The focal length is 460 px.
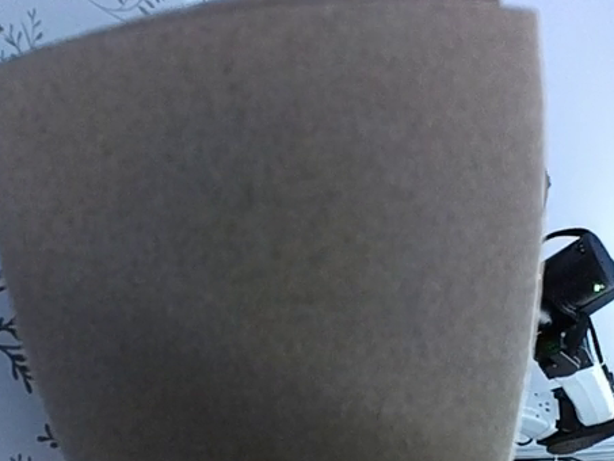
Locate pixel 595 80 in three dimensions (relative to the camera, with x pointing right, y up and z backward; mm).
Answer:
(482, 255, -645)

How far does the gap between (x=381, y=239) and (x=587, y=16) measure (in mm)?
838

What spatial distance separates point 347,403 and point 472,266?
21 millimetres

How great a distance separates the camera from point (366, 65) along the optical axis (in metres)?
0.044

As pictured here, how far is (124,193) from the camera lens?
0.047 m

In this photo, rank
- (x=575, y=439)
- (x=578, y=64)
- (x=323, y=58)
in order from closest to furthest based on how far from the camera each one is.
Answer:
(x=323, y=58)
(x=575, y=439)
(x=578, y=64)

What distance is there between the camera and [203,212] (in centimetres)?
4.7

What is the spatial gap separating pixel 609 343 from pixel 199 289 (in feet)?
2.816

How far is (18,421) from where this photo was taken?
139 millimetres

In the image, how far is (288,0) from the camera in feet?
0.143

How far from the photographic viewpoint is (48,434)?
0.501 ft

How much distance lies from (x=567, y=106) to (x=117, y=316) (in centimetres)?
79.4

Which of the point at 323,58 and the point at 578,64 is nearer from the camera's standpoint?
the point at 323,58

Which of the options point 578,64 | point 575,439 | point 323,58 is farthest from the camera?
point 578,64

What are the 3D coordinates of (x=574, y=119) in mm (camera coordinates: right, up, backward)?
(440, 186, -665)

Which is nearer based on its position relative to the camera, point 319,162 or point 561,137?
point 319,162

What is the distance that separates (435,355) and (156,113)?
0.132 ft

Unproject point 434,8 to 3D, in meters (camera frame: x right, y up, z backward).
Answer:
(0.013, 0.023, -0.043)

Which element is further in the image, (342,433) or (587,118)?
(587,118)

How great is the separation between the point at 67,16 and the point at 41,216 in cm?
17.7

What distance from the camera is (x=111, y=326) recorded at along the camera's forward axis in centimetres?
5.0

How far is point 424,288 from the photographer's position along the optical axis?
48mm

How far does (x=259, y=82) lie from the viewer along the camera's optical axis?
1.76 inches
